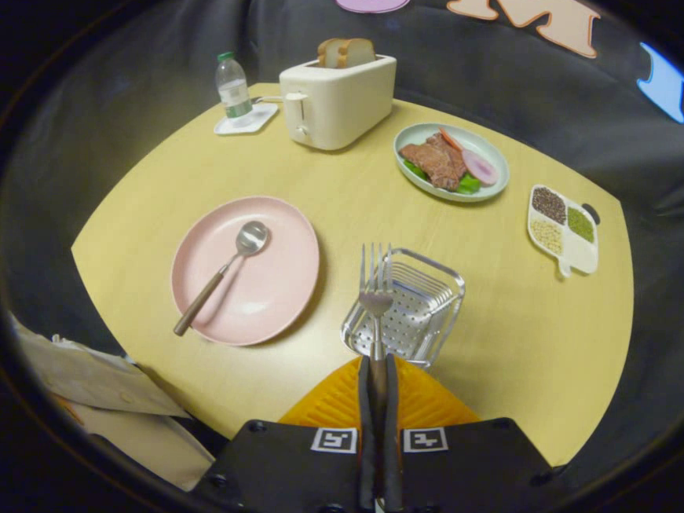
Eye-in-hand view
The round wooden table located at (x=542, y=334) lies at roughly 0.252 metres from the camera.
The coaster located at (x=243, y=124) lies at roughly 0.487 metres from the camera.
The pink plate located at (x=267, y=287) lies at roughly 0.314 metres from the camera.
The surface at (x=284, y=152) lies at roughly 0.437 metres from the camera.
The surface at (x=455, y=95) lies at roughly 0.474 metres from the camera.
